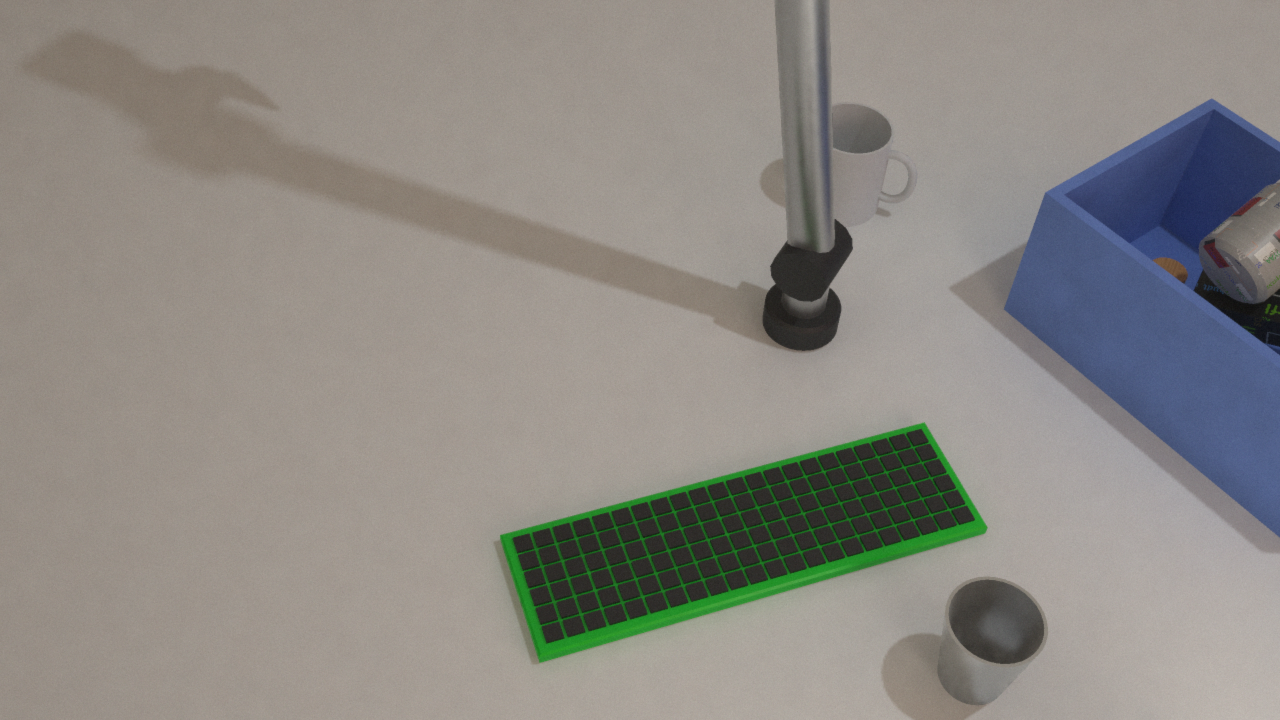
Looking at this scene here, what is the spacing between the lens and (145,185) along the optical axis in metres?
1.517

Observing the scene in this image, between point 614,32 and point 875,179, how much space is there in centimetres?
45.8

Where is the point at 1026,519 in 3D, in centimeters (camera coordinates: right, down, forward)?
(36.7, 15.1, 125.7)

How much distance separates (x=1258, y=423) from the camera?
3.975 feet

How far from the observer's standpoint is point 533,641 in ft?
3.768

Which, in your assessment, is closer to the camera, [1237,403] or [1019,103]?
[1237,403]

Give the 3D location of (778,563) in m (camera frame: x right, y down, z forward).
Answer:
(0.125, 0.184, 1.197)

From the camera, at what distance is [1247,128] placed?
1.378m

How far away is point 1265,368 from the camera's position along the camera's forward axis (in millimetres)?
1177

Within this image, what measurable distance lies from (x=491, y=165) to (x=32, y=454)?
1.943 ft

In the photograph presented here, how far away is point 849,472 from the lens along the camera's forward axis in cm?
126.5

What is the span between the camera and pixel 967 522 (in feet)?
4.052

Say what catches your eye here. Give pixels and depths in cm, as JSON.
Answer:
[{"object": "cup", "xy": [990, 635], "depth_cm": 114.8}, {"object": "keyboard", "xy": [735, 539], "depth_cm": 121.2}]

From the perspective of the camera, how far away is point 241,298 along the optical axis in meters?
1.409

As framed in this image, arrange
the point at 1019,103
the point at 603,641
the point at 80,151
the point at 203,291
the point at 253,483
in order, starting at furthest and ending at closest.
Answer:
the point at 1019,103
the point at 80,151
the point at 203,291
the point at 253,483
the point at 603,641

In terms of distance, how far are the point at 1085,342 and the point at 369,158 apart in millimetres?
829

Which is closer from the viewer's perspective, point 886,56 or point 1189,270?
point 1189,270

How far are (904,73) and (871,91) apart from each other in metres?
0.060
